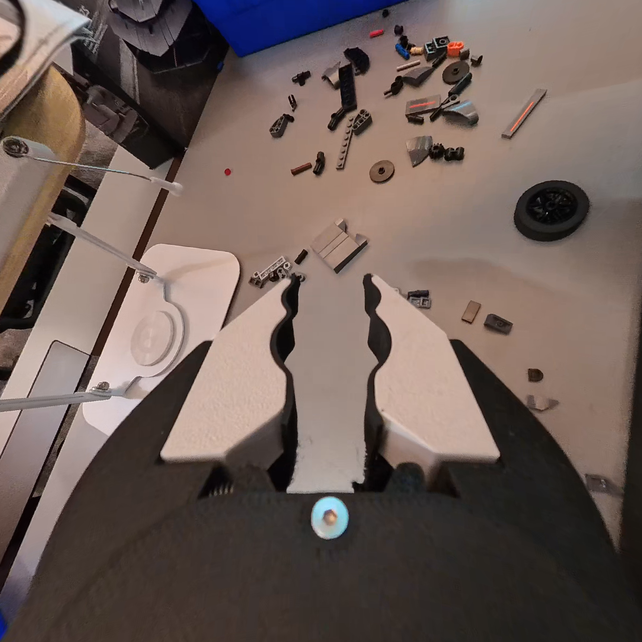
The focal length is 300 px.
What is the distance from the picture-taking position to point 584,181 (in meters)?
0.21

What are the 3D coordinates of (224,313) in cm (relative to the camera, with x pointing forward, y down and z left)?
(31.7, -0.9, 10.0)

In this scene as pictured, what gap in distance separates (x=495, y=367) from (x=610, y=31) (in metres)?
0.29

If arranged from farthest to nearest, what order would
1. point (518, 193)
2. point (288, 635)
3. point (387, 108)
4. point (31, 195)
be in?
point (387, 108) → point (518, 193) → point (31, 195) → point (288, 635)

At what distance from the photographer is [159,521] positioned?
0.179ft

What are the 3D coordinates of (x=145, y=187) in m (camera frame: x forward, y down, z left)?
(0.443, -0.198, 0.256)

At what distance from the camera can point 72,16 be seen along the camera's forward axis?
225 millimetres

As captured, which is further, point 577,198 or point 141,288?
point 141,288

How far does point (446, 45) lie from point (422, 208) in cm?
17.8

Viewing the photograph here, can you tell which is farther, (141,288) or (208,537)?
(141,288)

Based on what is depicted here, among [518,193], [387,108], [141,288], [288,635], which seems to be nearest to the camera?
[288,635]

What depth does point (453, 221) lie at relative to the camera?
0.800ft

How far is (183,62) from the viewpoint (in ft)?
1.29

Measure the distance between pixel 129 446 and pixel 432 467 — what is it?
64 mm

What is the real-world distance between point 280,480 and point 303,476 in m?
0.02

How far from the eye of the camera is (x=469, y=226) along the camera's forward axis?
237mm

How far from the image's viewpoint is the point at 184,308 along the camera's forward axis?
13.50 inches

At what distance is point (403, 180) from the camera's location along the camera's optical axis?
0.893ft

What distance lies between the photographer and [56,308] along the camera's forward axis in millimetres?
454

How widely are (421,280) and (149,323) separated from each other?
0.978 ft

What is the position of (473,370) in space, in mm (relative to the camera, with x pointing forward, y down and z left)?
(81, 13, -42)

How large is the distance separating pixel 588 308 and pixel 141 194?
21.11 inches

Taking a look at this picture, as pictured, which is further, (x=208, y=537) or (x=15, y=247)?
(x=15, y=247)
